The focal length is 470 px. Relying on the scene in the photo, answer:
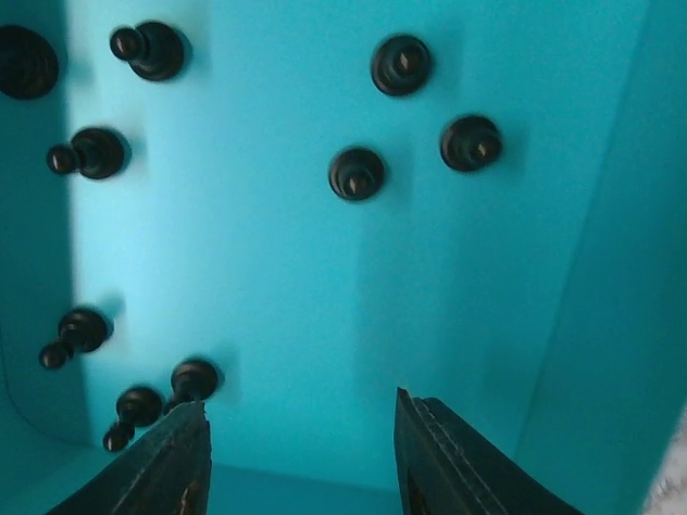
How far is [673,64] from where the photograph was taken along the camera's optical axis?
0.364 feet

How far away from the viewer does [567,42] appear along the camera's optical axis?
4.93 inches

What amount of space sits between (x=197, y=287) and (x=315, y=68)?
0.248 feet

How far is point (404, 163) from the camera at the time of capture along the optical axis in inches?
5.32

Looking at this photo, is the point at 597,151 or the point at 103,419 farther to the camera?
the point at 103,419

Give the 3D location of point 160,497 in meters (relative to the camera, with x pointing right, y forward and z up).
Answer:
(-0.027, 0.066, -0.035)

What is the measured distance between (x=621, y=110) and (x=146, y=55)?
12.3 cm

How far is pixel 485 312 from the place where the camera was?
14.9 centimetres

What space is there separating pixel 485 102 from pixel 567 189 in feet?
0.113

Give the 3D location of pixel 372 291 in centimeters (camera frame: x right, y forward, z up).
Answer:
(0.9, 14.7, -1.1)

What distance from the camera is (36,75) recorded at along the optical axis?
121 mm

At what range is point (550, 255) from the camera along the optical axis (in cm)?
14.3

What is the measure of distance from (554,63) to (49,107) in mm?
142

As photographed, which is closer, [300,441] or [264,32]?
[264,32]

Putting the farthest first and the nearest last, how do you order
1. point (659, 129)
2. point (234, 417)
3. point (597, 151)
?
point (234, 417)
point (597, 151)
point (659, 129)

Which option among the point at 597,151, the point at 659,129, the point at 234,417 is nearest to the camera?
the point at 659,129

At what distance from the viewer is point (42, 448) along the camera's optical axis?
0.529 feet

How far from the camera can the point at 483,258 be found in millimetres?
143

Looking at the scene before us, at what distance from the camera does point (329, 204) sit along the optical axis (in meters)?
0.139

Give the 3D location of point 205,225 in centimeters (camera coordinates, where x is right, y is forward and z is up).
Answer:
(-4.3, 14.1, 1.0)

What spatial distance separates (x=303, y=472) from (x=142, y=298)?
0.280 ft

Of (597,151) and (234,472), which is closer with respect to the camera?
(597,151)

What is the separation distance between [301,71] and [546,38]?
0.064 m
